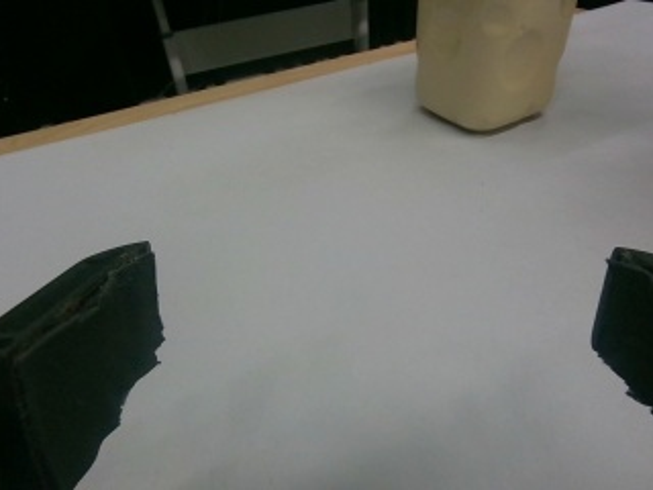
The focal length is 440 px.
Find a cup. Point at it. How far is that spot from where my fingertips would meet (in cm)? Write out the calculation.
Where the fingertips would meet: pixel (372, 274), depth ≈ 11.4 cm
Cup: pixel (488, 62), depth ≈ 28.3 cm
Forward = object depth − fingertip depth = 28.3 − 11.4 = 16.9 cm
Right of the fingertips ≈ 8.9 cm
Down from the fingertips ≈ -12.5 cm
Total distance = √(forward² + right² + down²) = √(16.9² + 8.9² + (-12.5)²) = 22.8 cm
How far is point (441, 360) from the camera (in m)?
0.178
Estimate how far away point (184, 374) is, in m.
0.181
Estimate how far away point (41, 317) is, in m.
0.062
